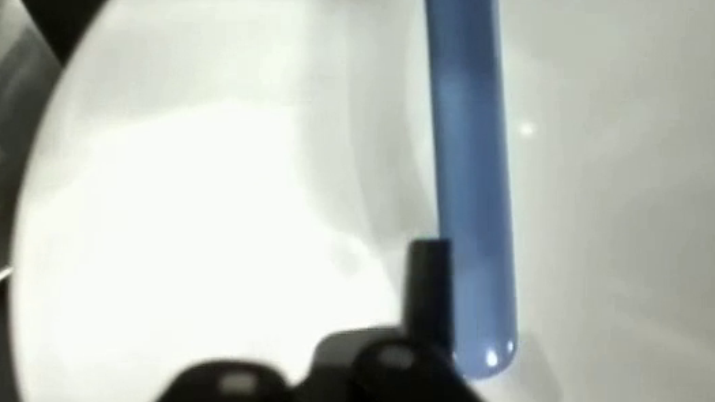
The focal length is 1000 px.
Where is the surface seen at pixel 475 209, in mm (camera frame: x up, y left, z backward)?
(-2, -25, -210)

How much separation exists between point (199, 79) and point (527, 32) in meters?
0.08

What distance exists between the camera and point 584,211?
25.5 centimetres

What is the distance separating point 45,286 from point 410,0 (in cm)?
9.9

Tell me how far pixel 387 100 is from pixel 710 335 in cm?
10.0

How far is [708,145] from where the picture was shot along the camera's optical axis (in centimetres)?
23.8

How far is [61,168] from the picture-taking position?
0.19m

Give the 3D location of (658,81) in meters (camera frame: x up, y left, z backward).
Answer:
(0.029, -0.074, -0.238)

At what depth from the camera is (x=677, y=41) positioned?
22.8 centimetres

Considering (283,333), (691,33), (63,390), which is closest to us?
(63,390)

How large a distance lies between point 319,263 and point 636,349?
0.279ft

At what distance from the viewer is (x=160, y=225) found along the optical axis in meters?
0.22

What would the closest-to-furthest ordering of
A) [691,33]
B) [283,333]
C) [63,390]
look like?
1. [63,390]
2. [691,33]
3. [283,333]

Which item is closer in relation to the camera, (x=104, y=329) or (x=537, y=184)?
(x=104, y=329)

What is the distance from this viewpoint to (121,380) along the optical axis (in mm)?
206

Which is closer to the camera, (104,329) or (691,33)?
(104,329)

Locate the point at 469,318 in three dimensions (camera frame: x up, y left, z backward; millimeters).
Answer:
(-25, -24, -212)

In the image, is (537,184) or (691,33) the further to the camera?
(537,184)

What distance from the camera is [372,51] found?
234 mm

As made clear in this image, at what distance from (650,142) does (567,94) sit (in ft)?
0.08

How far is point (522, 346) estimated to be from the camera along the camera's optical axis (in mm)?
260

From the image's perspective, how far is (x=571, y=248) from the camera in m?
0.26

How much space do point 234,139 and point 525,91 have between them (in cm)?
7.4
